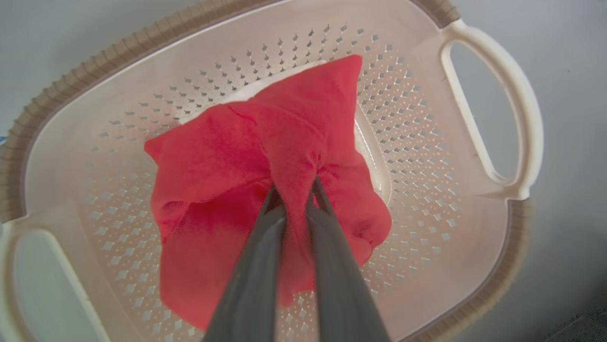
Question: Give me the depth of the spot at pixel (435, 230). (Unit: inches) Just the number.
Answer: 8.5

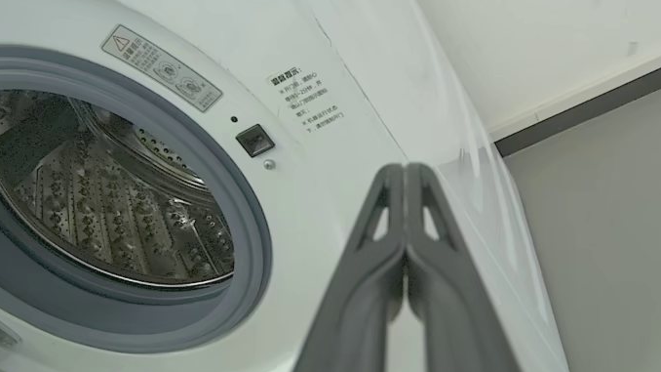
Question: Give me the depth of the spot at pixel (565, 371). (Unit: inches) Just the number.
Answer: 22.1

